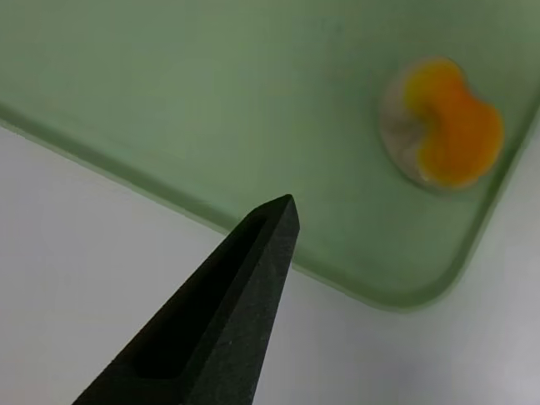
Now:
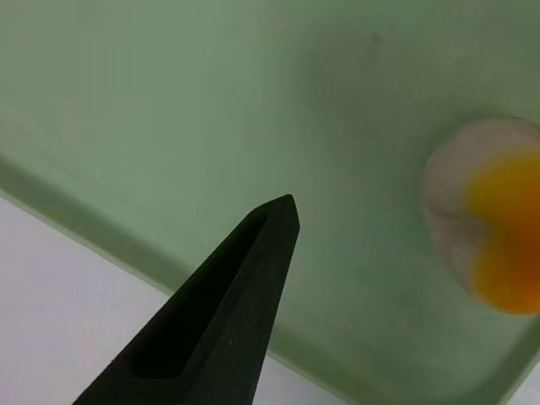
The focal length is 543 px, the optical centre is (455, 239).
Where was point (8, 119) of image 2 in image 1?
[84, 114]
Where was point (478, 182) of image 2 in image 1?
[409, 84]
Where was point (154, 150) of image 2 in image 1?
[188, 123]
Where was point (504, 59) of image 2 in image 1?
[426, 29]
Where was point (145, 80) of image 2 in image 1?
[180, 74]
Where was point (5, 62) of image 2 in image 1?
[83, 75]
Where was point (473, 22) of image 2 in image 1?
[402, 8]
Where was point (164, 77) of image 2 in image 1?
[194, 70]
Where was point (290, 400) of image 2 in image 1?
[297, 309]
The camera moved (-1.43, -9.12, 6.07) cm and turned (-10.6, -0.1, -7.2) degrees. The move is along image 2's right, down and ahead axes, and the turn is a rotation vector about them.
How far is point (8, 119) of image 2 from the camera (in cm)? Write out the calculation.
Match in image 1: (84, 114)
Lens distortion: too large to triangulate
Depth by eye: about 19.2 cm
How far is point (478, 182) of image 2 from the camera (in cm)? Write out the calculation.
Match in image 1: (409, 84)
Lens distortion: small
Without the rotation = (409, 84) rotated by (10.6, 0.1, 7.2) degrees = (434, -37)
Parallax in y = -37 - 182 = -219 px
Pixels from centre = -37 - 239 = -276 px
Depth = (focal length * move down - pixels from centre * move ahead) / parallax = (543 * (-9.12) - (-276) * 6.07) / (-219) = (-4952.16 - (-1675.32)) / (-219) = -3276.84 / (-219) = 15.0 cm
